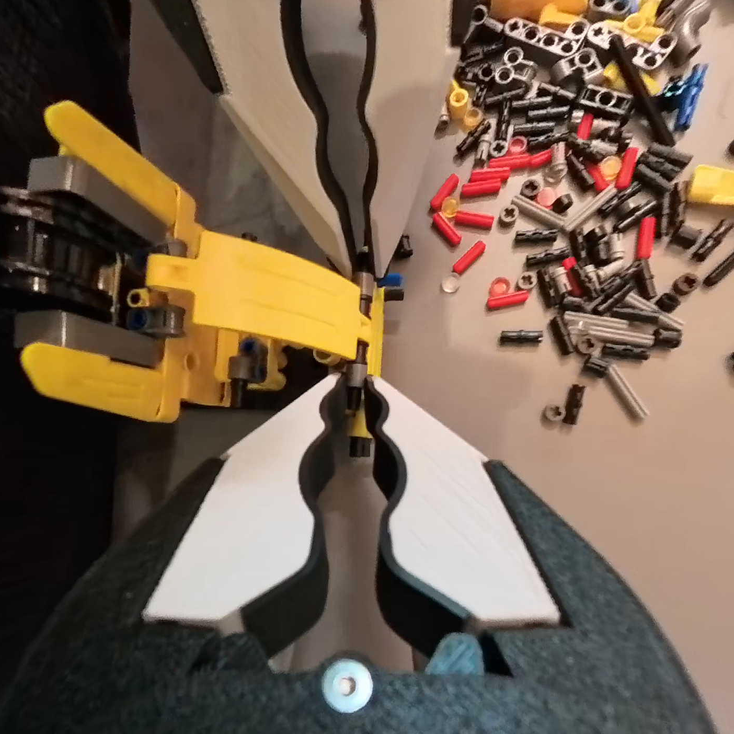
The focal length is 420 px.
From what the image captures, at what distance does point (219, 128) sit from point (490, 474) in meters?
0.22

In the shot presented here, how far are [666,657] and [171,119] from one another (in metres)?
0.28

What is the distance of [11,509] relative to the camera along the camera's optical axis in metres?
0.12

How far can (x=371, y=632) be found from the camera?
0.553ft

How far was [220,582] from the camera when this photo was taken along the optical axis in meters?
0.06

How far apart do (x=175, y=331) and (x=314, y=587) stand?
82 mm

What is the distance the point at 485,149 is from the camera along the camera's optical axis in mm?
193

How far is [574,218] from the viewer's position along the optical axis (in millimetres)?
182

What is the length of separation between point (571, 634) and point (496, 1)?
0.24 m

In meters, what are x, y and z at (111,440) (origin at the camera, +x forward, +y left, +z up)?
(0.197, 0.124, -0.037)

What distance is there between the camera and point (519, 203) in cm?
18.7

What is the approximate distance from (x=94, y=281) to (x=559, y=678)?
12.1 cm

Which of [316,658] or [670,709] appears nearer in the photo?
[670,709]

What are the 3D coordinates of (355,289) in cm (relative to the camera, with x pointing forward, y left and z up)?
(13.4, 0.4, 2.3)

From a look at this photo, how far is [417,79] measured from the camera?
0.12m

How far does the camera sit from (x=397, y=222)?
0.468 ft

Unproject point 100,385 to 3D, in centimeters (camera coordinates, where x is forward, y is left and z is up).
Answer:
(10.1, 6.5, -0.5)

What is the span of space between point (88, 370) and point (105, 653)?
0.07 meters

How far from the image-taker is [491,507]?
0.266 feet

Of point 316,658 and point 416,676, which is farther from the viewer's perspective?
point 316,658
